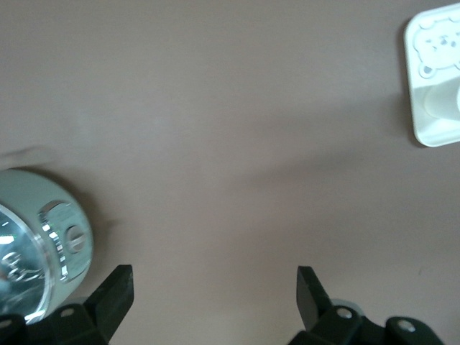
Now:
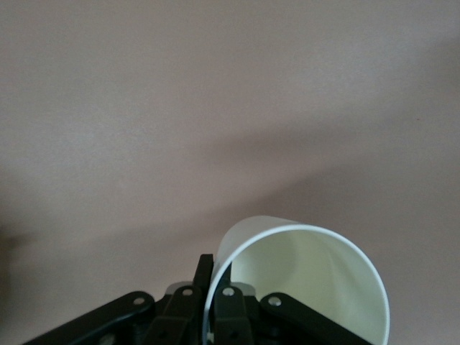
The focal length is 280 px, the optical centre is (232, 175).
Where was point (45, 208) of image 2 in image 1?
[128, 204]
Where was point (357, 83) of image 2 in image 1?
[320, 134]
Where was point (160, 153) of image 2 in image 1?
[195, 175]
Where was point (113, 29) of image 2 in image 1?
[170, 102]
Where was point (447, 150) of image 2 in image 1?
[381, 178]
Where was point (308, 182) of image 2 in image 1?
[286, 195]
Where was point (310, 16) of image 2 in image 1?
[291, 92]
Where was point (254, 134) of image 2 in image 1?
[253, 165]
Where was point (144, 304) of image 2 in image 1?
on the gripper
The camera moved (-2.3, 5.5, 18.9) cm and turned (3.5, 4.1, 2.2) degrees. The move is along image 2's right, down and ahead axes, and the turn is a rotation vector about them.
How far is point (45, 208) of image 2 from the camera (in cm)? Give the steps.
Match in image 1: (128, 204)
Lens distortion: small
Without the rotation = (128, 204) rotated by (-3.5, -4.1, -2.2) degrees = (105, 227)
Shift in x = 105 − 45 = 60 px
Pixels from centre = 105 − 232 = -127 px
Depth = (focal length × move right − pixels from centre × move ahead) / shift = (280 × (-2.3) − (-127) × 18.9) / 60 = (-644 − (-2400.3)) / 60 = 1756.3 / 60 = 29.3 cm
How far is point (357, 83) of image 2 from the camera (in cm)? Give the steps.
Match in image 1: (320, 134)
Lens distortion: small
Without the rotation = (320, 134) rotated by (-3.5, -4.1, -2.2) degrees = (297, 149)
Shift in y = 149 − 83 = 66 px
Pixels from centre = 149 − 175 = -26 px
Depth = (focal length × move down − pixels from centre × move ahead) / shift = (280 × 5.5 − (-26) × 18.9) / 66 = (1540 − (-491.4)) / 66 = 2031.4 / 66 = 30.8 cm
